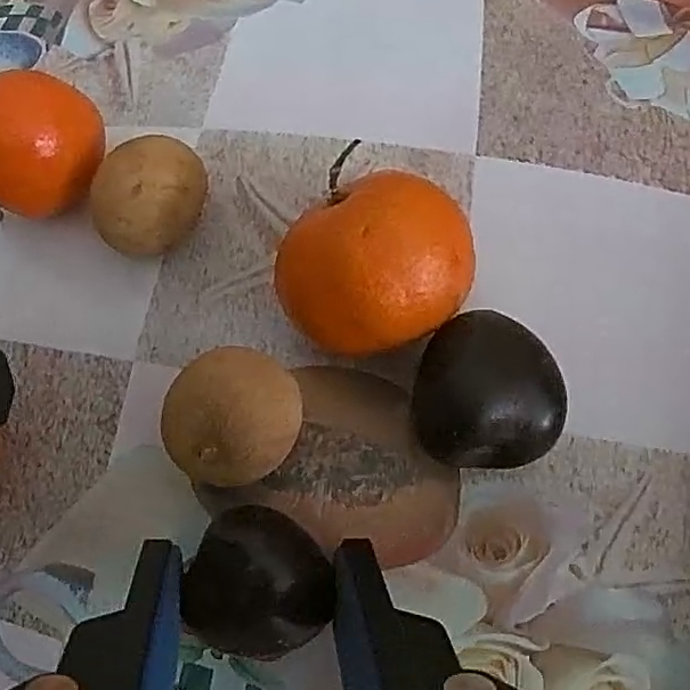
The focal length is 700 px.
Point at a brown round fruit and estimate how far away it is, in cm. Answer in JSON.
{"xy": [147, 196], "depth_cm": 13.4}
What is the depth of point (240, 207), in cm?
15.4
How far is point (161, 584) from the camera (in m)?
0.10
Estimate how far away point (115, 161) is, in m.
0.14
